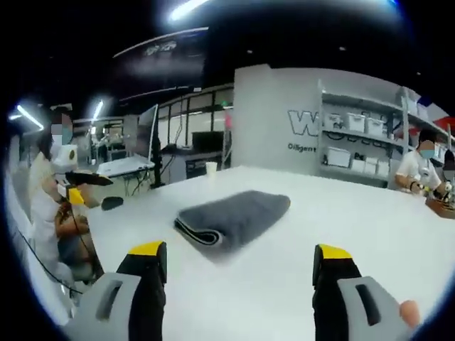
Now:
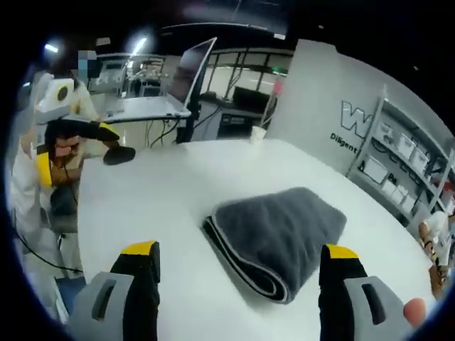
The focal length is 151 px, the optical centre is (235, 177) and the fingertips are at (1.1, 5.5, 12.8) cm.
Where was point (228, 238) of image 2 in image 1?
[188, 223]
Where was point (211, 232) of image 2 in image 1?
[179, 225]
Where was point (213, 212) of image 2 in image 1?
[177, 215]
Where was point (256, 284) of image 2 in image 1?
[205, 241]
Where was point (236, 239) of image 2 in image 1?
[194, 223]
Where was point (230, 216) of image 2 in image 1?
[189, 214]
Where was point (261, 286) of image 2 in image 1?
[209, 241]
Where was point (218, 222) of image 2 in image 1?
[182, 218]
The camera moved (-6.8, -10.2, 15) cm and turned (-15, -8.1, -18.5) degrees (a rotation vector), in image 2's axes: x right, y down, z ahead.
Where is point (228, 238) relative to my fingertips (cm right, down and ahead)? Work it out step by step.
In image 1: (188, 223)
Lens distortion: small
With the camera's turn undone = (188, 223) rotated by (15, 8.1, 18.5) degrees = (206, 169)
Disparity in y = 169 - 238 = -69 px
Pixels from centre = 169 - 177 = -8 px
Depth = (focal length * move down - pixels from centre * move ahead) / disparity = (151 * (-10.2) - (-8) * 15) / (-69) = (-1540.2 - (-120)) / (-69) = -1420.2 / (-69) = 20.6 cm
Right of the camera: about -1.0 cm
Down from the camera: about 8.9 cm
Offset = (right, down, depth) - fingertips = (-1.0, 8.9, 20.6) - (1.1, 5.5, 12.8) = (-2.1, 3.4, 7.8) cm
If I closed now, would that point be between the fingertips? no
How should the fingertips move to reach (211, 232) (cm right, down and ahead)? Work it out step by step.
In image 1: (179, 225)
Lens distortion: small
With the camera's turn undone = (179, 225) rotated by (15, 8.1, 18.5) degrees = (198, 168)
Disparity in y = 168 - 232 = -64 px
Pixels from centre = 168 - 177 = -9 px
Depth = (focal length * move down - pixels from centre * move ahead) / disparity = (151 * (-10.2) - (-9) * 15) / (-64) = (-1540.2 - (-135)) / (-64) = -1405.2 / (-64) = 22.0 cm
Right of the camera: about -3.7 cm
Down from the camera: about 8.6 cm
Offset = (right, down, depth) - fingertips = (-3.7, 8.6, 22.0) - (1.1, 5.5, 12.8) = (-4.8, 3.1, 9.2) cm
If I closed now, would that point be between the fingertips? no
